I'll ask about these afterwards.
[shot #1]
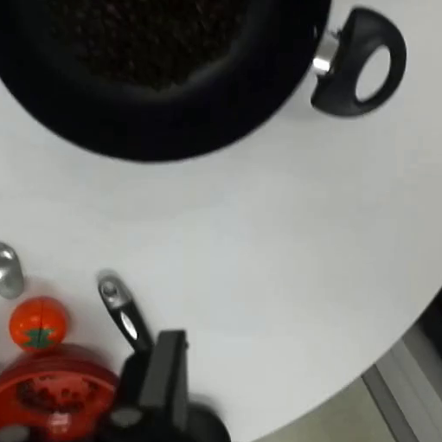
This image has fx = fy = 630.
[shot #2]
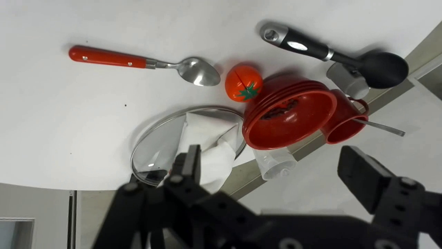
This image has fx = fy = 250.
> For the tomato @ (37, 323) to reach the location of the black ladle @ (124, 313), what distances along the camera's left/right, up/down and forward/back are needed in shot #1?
right 8.4 cm; up 0.8 cm; forward 3.0 cm
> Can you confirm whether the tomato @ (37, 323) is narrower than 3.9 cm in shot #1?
nope
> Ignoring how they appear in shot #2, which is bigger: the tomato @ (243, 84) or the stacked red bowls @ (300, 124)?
the stacked red bowls
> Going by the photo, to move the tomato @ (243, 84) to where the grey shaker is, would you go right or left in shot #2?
right
